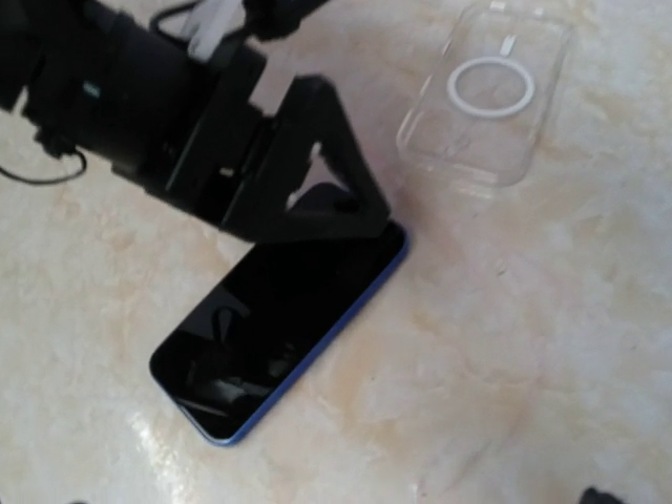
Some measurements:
Q: In this picture, how far from the camera is pixel 264,444 in centimeters? Round it. Leave out the unit.
A: 25
Q: camera to pixel 106,307 distance pls
Answer in centimeters. Round it. Leave out the unit.
A: 31
Q: I need to know which of pixel 599,61 and pixel 161,466 is farther from the camera.
A: pixel 599,61
Q: So how far away from us is pixel 486,129 in this picture in centimeters? Round it. Leave out the unit.
A: 31
